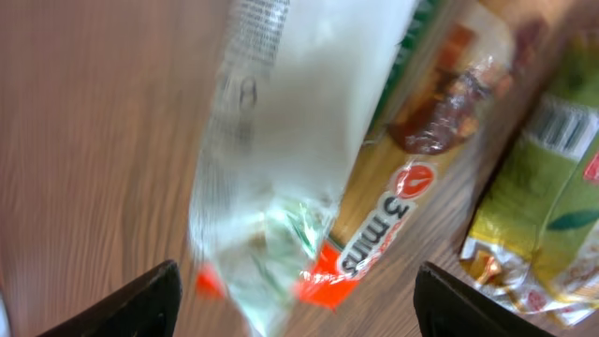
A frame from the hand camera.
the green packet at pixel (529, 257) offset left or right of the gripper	0.12 m to the right.
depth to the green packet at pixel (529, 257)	0.15 m.
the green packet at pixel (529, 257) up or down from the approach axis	Down.
